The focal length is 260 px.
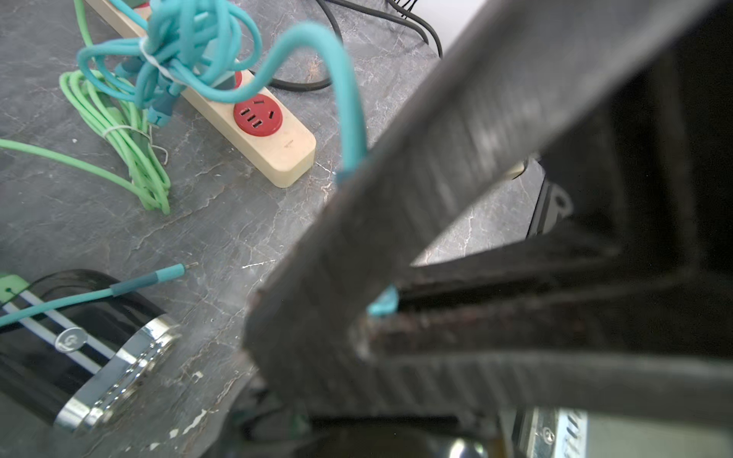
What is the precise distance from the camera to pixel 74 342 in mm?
119

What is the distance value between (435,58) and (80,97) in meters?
0.457

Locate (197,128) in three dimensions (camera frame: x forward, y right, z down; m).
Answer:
(0.217, -0.141, -0.082)

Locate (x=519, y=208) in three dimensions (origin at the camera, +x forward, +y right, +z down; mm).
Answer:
(378, 230, -32)

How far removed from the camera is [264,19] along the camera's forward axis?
0.984 feet

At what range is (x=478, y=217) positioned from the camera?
331 mm

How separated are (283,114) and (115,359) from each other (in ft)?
0.605

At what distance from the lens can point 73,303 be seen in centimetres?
12.1

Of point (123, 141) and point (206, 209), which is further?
point (206, 209)

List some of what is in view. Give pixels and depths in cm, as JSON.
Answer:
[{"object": "beige power strip", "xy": [258, 119], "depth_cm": 20.6}]

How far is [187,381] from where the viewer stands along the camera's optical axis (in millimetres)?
155

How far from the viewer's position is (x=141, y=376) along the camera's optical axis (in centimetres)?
12.8

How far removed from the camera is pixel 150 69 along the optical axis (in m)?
0.120

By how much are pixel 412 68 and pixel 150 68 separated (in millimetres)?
368

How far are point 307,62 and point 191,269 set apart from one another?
0.252m

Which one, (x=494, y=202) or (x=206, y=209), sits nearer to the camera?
(x=206, y=209)

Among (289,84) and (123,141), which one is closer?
(123,141)

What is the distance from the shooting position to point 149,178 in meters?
0.161
